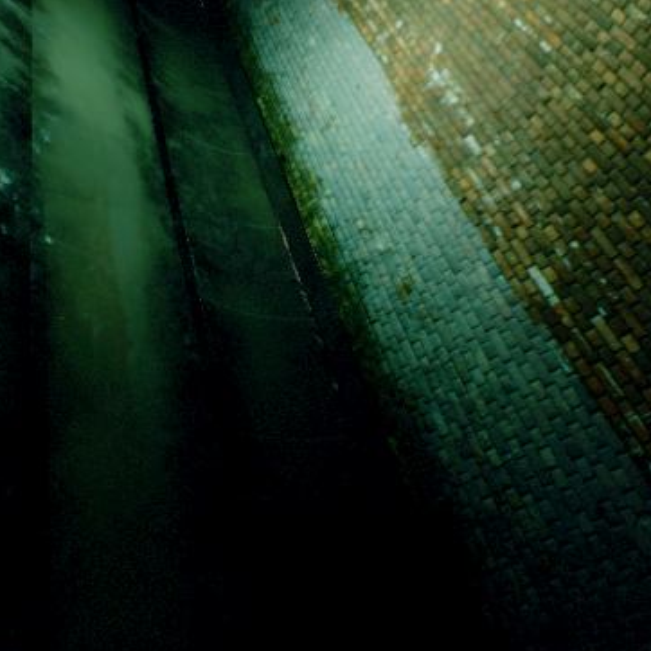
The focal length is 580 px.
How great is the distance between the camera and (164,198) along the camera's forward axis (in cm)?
556

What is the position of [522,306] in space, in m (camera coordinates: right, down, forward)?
(1.63, -0.19, 4.99)

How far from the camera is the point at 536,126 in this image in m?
5.24

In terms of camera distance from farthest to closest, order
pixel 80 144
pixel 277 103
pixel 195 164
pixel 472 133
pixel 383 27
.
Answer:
1. pixel 277 103
2. pixel 383 27
3. pixel 195 164
4. pixel 472 133
5. pixel 80 144

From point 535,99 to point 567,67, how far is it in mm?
371

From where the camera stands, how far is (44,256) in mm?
3730

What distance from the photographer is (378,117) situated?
641 cm

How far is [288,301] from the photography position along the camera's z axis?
232 inches

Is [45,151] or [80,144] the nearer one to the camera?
[45,151]

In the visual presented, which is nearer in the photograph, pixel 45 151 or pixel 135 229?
pixel 45 151

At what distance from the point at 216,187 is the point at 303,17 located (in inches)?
129

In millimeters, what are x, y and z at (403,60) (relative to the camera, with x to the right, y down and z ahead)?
(893, -3092, 6427)

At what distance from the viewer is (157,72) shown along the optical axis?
672 cm

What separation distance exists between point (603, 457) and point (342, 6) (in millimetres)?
6183

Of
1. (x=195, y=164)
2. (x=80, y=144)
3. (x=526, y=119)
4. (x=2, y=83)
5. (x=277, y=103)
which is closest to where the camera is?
(x=2, y=83)

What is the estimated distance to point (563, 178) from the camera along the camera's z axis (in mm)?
5008

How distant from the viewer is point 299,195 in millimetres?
6736

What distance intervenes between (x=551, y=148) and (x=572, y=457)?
260cm

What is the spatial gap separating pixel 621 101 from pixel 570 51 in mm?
736

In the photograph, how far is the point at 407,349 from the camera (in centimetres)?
545

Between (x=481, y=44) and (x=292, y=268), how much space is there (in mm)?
3057

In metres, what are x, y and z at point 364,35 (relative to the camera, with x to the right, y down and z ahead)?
(0.48, -3.67, 6.91)
